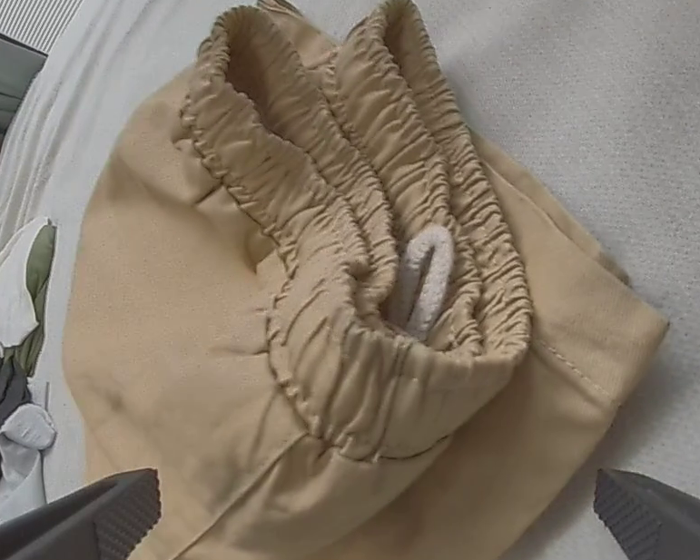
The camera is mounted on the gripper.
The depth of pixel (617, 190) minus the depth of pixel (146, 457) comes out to -24 millimetres.
